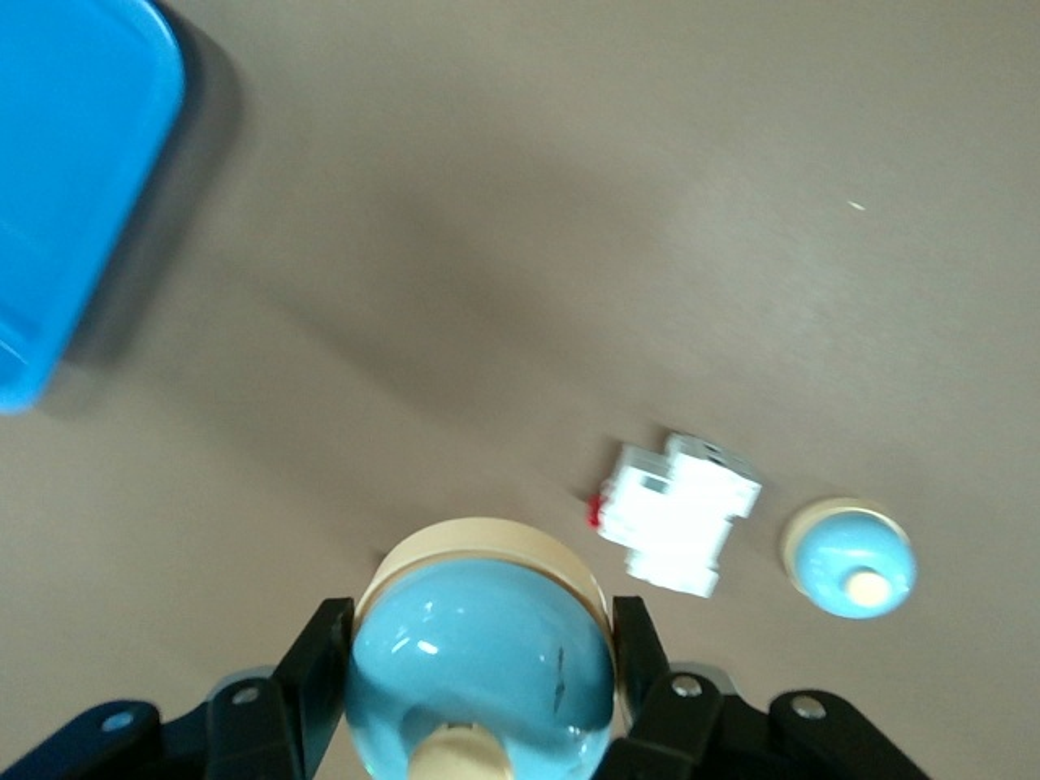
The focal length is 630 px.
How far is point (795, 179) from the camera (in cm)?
31.0
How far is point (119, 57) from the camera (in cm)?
33.9
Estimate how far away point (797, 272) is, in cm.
32.2
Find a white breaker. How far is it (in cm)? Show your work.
Location: (670, 507)
Endpoints: (639, 577), (705, 441)
Size in pixels = sqrt((705 - 639)**2 + (577 - 441)**2) = 151 px
Actual size ~ 8.3 cm
Distance from the camera = focal length * actual size / size in pixels = 630 * 8.3 / 151 = 34.6 cm
